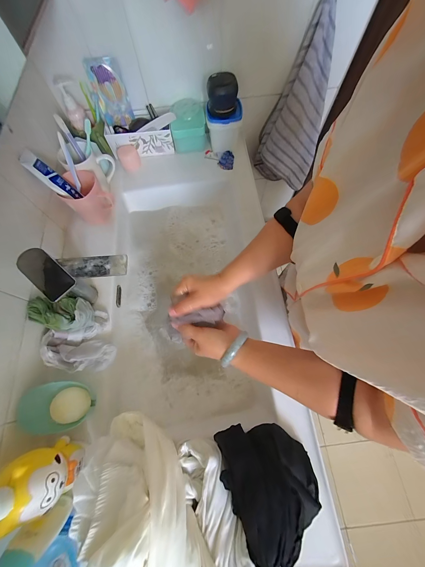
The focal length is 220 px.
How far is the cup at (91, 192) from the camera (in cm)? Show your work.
Endpoints: (63, 174), (111, 216)
Actual size: about 15.8 cm
Apparent size = sqrt((111 - 63)^2 + (216 - 174)^2) = 64 px
Distance = focal length * actual size / apparent size = 220 * 15.8 / 64 = 54.3 cm
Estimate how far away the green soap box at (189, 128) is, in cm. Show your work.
Endpoints: (189, 98), (189, 152)
Actual size: about 15.7 cm
Apparent size = 152 - 98 = 54 px
Distance = focal length * actual size / apparent size = 220 * 15.7 / 54 = 64.0 cm
